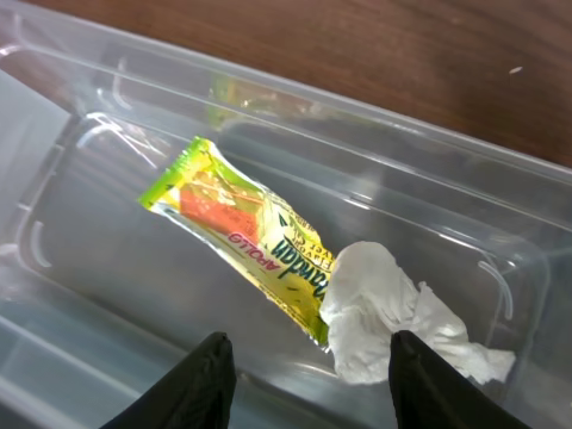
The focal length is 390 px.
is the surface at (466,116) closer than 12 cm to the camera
no
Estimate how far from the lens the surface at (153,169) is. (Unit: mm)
249 mm
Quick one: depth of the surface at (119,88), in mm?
231 mm
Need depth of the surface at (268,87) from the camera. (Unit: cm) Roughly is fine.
14 cm
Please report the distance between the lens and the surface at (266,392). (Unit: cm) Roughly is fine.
21 cm
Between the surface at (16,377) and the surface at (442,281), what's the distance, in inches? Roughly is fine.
7 in
